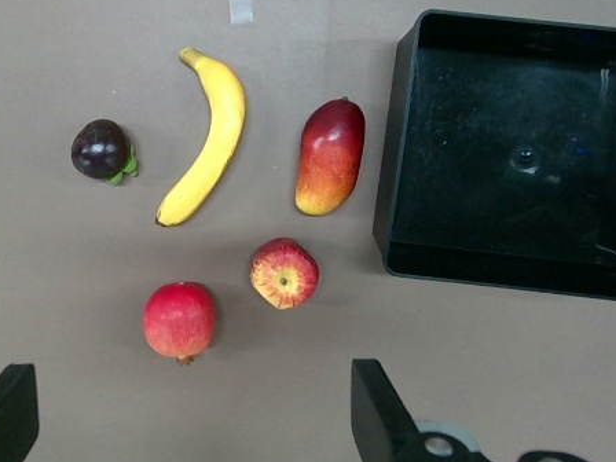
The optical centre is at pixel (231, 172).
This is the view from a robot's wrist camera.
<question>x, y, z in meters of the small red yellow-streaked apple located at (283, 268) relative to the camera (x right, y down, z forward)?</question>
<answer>0.053, 0.096, 0.532</answer>
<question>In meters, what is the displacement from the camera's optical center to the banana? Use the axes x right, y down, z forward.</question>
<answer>-0.009, -0.087, 0.544</answer>
